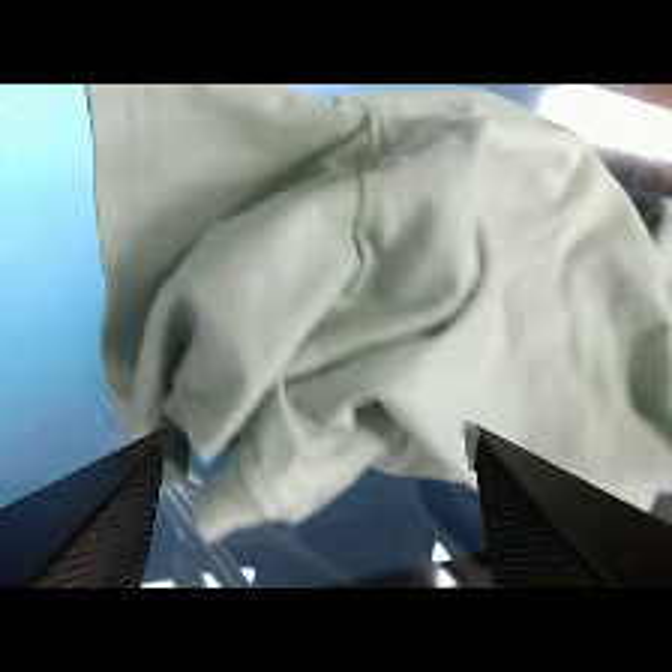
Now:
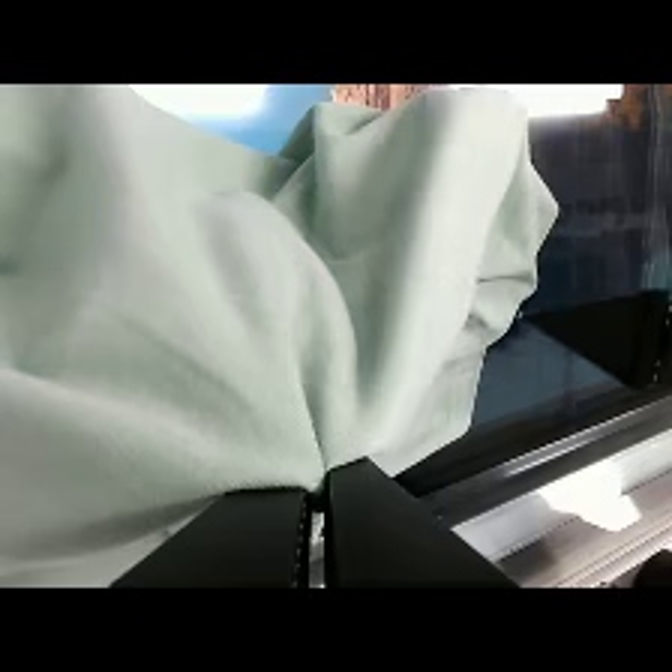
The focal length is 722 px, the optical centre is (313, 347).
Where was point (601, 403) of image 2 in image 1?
out of view
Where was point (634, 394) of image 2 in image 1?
out of view
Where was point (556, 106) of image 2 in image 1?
out of view
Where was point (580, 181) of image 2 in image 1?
out of view
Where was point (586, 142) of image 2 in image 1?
out of view
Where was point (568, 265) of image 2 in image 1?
out of view
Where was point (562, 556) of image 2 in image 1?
out of view
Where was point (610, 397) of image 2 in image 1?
out of view
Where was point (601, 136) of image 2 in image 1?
out of view
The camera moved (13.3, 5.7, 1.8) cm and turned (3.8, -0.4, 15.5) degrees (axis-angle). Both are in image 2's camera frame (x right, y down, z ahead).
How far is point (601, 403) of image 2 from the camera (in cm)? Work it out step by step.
Same point in image 1: out of view, so can't triangulate
Depth ≈ 58.6 cm
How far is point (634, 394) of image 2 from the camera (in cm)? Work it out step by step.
Same point in image 1: out of view, so can't triangulate
Depth ≈ 60.7 cm
